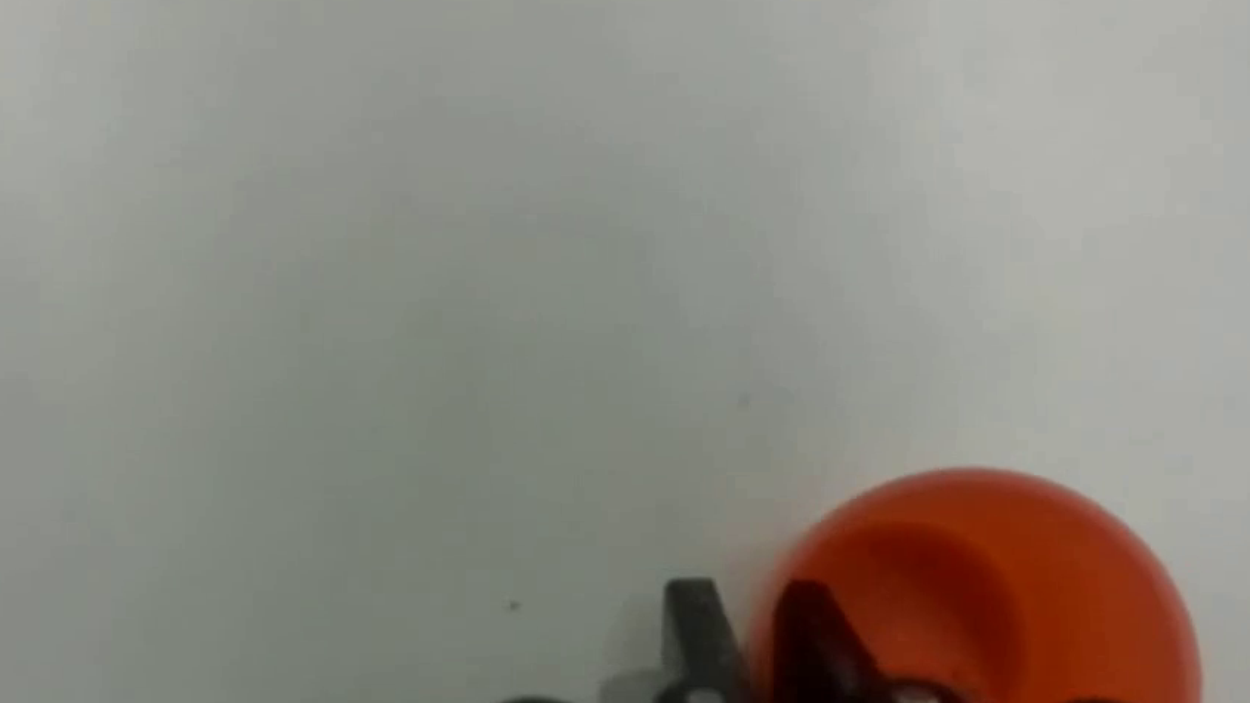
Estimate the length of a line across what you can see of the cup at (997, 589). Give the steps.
Physical size ≈ 6.2 cm
Endpoints: (831, 512), (1201, 684)
Size in the image = √((1201 − 831)² + (684 − 512)²) = 408 px
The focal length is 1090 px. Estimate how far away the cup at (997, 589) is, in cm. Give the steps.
Distance from the camera = focal length × physical size ÷ size in the image = 1090 × 6.2 ÷ 408 = 16.6 cm
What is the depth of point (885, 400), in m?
0.177
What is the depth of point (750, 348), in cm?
17.8
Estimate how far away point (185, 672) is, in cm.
19.1
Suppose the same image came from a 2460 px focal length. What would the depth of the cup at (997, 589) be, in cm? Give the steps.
Distance from the camera = focal length × physical size ÷ size in the image = 2460 × 6.2 ÷ 408 = 37.4 cm
